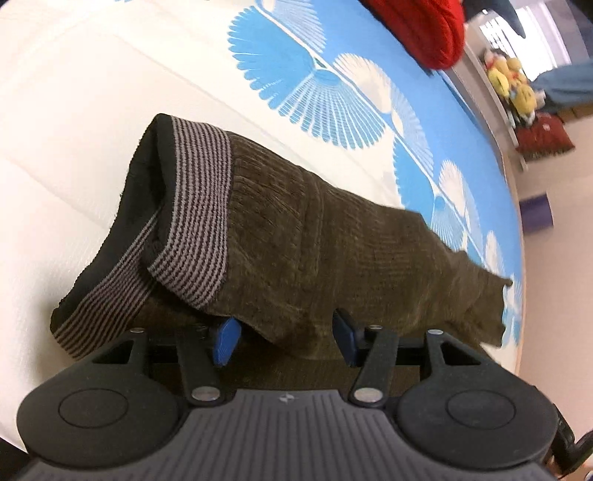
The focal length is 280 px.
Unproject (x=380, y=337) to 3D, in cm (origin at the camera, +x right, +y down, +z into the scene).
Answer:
(3.4, 3.2, 9.4)

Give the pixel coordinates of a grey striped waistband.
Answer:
(196, 207)

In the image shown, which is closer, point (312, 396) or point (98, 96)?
point (312, 396)

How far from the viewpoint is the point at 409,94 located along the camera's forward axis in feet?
1.618

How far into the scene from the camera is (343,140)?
0.330 meters

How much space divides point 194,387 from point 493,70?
1.527 m

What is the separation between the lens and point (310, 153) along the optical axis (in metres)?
0.293

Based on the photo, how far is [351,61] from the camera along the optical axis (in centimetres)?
38.4

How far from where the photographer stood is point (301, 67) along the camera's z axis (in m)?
0.307

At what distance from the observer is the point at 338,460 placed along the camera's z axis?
0.041 metres

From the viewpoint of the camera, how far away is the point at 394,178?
0.388 m

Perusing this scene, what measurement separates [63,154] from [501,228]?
113.6 cm

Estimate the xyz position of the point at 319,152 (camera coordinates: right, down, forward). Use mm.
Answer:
(36, -112, 301)

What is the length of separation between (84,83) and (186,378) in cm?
24.4

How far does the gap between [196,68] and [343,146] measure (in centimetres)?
20.0

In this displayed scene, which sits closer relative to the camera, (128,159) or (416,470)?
(416,470)

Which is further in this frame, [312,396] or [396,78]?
[396,78]

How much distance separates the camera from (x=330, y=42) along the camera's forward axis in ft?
1.183
